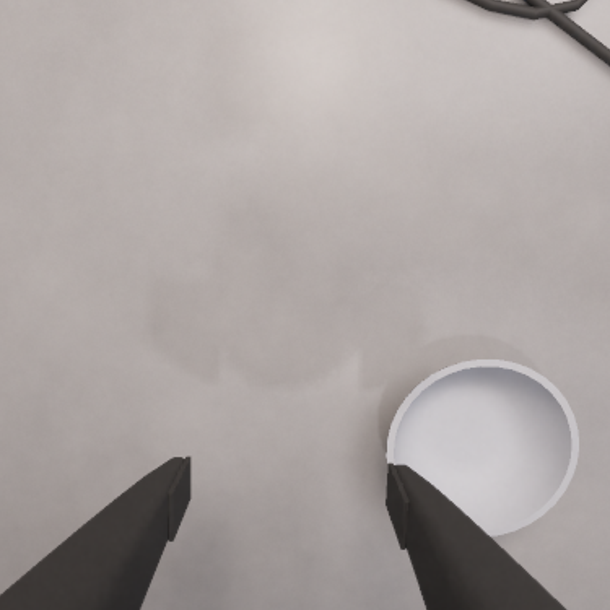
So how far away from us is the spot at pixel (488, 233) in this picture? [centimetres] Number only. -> 22.3
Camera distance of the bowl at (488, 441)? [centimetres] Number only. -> 23.2
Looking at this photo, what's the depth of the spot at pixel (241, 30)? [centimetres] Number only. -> 21.2
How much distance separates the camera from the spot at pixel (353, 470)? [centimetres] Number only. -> 23.9
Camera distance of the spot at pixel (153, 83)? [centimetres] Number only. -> 21.5
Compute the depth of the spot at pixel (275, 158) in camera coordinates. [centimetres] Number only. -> 21.9
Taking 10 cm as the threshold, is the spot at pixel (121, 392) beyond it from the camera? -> yes
